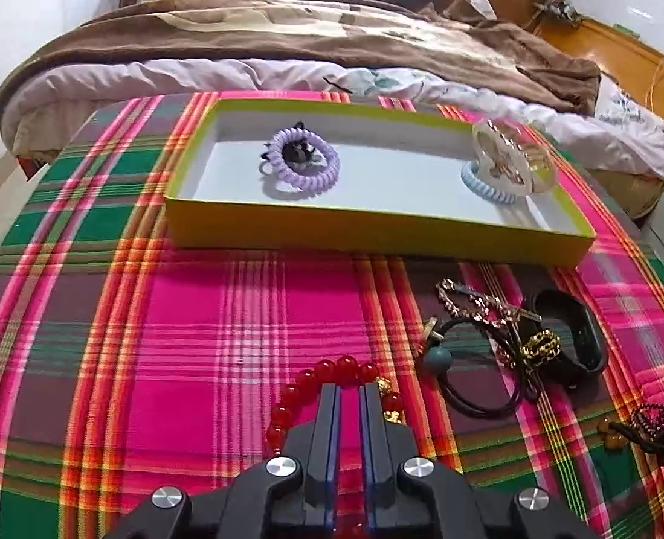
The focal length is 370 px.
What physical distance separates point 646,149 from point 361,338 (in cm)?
117.2

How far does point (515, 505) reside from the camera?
0.057 metres

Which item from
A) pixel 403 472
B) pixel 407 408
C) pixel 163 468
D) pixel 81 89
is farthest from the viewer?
pixel 81 89

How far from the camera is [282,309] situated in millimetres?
184

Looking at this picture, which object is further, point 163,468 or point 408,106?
point 408,106

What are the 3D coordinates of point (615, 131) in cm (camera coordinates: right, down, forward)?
(80.0, -42.0, 78.0)

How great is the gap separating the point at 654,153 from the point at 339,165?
44.41 inches

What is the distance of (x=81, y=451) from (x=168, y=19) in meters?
0.949

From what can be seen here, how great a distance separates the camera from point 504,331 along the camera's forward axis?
0.185m

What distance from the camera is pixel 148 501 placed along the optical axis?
0.205 ft

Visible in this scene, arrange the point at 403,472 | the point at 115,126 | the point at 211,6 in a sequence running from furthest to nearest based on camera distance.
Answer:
the point at 211,6
the point at 115,126
the point at 403,472

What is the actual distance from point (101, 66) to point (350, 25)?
870 mm

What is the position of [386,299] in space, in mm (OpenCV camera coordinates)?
(29, 16, 197)

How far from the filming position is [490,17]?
1.615 m

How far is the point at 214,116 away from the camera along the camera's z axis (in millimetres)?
274

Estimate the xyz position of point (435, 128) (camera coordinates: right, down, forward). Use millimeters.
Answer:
(92, -130, 311)

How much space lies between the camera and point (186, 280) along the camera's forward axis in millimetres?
188

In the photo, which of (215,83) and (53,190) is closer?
(53,190)

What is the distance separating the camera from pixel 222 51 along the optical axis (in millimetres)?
618

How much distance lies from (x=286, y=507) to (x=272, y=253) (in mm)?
157

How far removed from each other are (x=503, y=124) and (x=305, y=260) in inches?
8.42

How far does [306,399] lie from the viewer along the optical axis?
0.494ft
